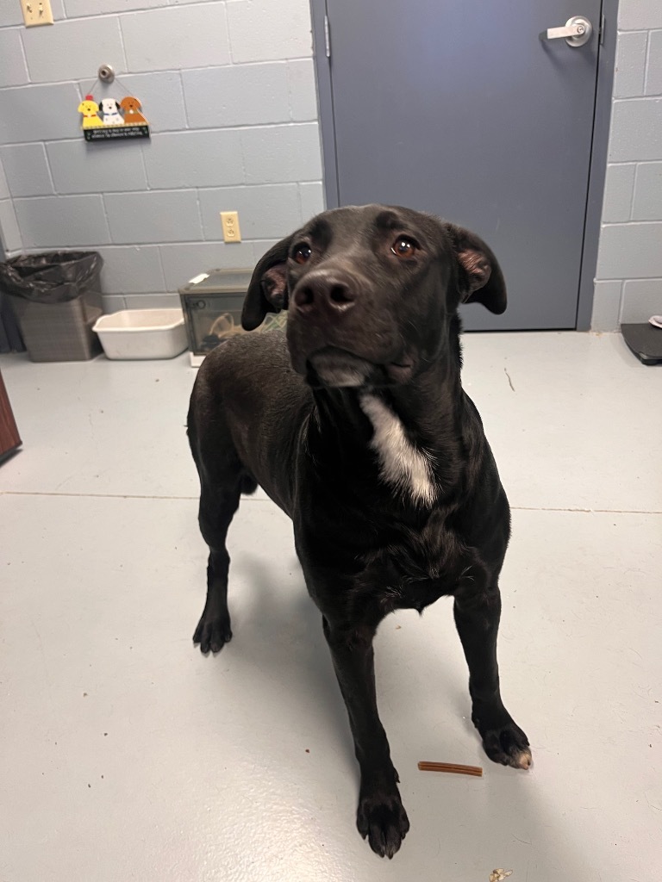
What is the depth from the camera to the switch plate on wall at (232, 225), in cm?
342.6
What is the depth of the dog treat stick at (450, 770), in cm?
112.5
